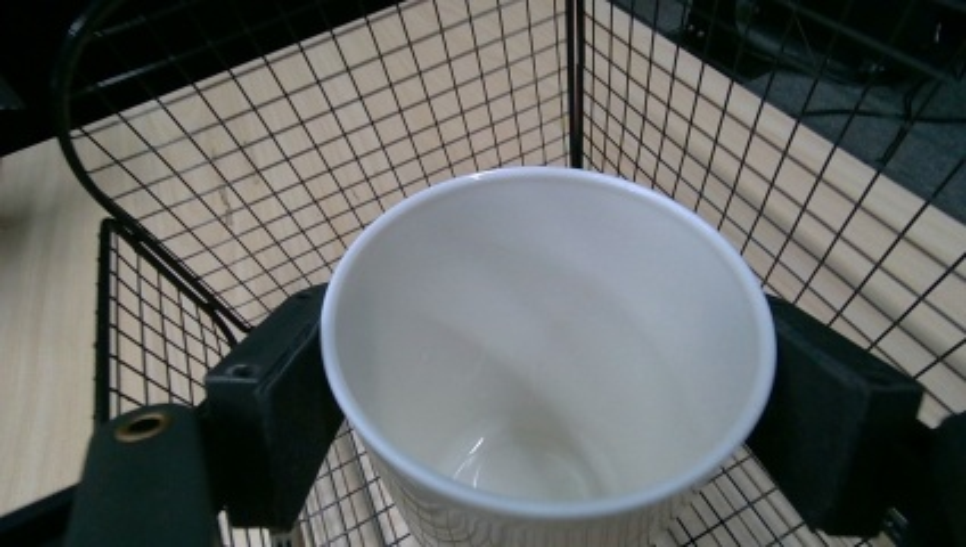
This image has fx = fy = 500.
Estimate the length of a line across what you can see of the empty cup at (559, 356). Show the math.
Actual size ≈ 6.0 cm
Opposite edges: (324, 356), (775, 356)
Size in the image = 775 - 324 = 451 px
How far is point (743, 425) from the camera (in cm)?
5.9
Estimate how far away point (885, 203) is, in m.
0.25
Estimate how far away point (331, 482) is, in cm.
21.1
